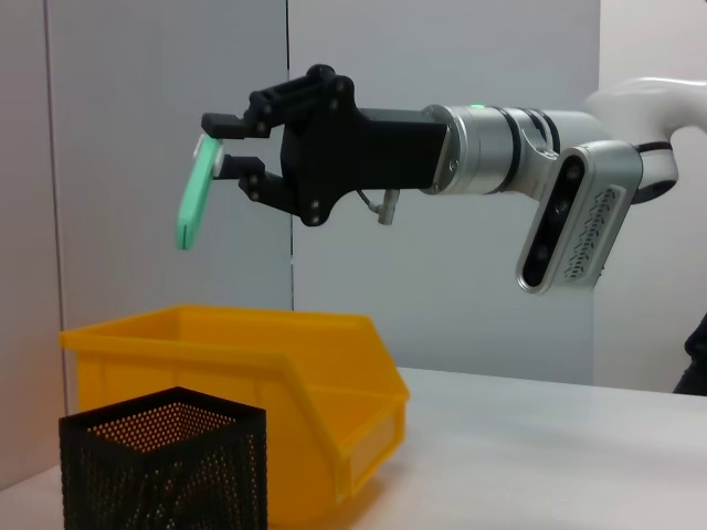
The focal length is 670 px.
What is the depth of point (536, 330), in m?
0.891
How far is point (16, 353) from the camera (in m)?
0.518
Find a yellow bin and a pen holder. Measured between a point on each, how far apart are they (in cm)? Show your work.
Yellow bin: pixel (327, 383), depth ≈ 54.8 cm
Pen holder: pixel (170, 458), depth ≈ 29.0 cm
Gap in the image plane ≈ 6.1 cm
Depth gap = 54.8 − 29.0 = 25.8 cm
Distance = √(gap in the image plane² + depth gap²) = √(6.1² + 25.8²) = 26.5 cm
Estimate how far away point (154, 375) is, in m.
0.457
